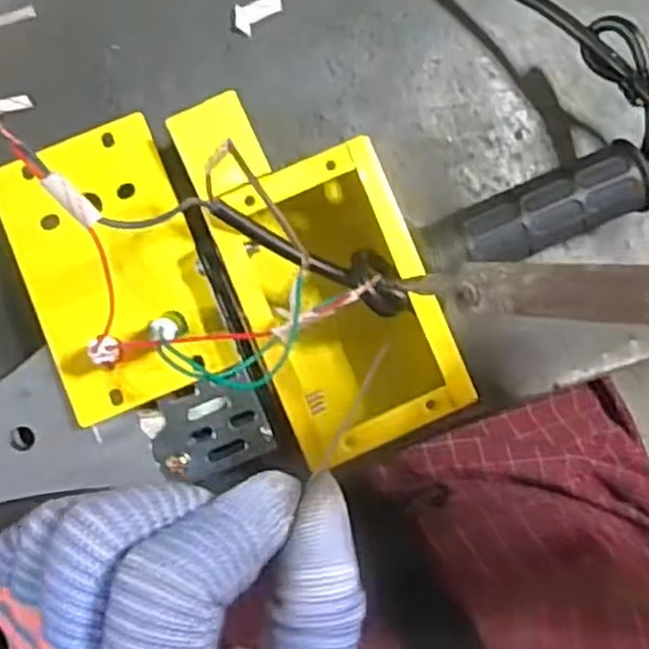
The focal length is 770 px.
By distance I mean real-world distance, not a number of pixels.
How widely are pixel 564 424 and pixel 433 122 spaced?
0.770ft

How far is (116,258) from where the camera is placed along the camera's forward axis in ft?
0.868

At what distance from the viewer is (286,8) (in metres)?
0.295

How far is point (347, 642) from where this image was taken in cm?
19.9

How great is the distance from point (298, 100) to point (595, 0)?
0.135m

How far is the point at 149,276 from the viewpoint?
0.268 metres

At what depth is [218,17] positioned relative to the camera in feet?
0.952

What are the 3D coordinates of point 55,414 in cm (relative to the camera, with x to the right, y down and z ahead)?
(-9.5, 3.0, 27.3)

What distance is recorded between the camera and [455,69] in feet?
1.006

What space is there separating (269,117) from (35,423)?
0.143m

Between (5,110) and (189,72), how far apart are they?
0.231 feet

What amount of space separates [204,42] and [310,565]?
201 mm

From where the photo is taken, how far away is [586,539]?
392mm

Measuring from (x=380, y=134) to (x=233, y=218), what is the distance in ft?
0.281

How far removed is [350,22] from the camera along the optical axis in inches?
11.86

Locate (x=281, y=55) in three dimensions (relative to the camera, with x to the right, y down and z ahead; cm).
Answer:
(-1.7, -10.8, 29.7)

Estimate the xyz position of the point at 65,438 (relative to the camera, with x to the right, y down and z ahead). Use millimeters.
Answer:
(-92, 39, 274)

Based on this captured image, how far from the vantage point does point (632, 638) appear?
348 mm
